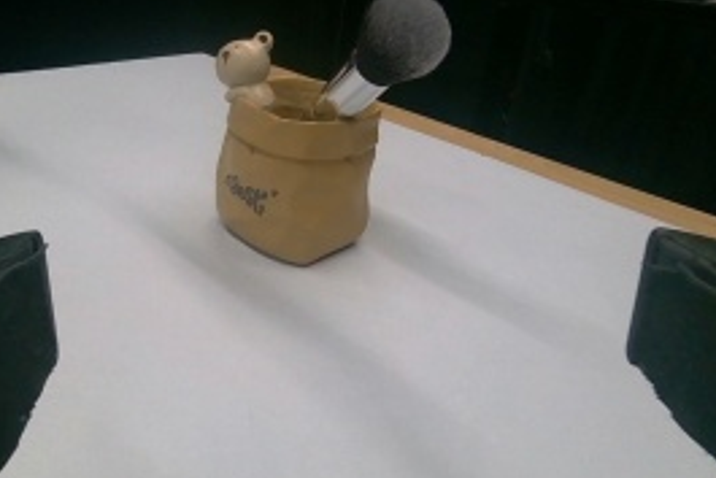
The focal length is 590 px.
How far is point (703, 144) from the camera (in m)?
1.766
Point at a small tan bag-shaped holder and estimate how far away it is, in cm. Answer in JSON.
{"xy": [295, 163], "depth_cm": 27.5}
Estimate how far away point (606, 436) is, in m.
0.211
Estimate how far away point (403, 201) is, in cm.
38.1
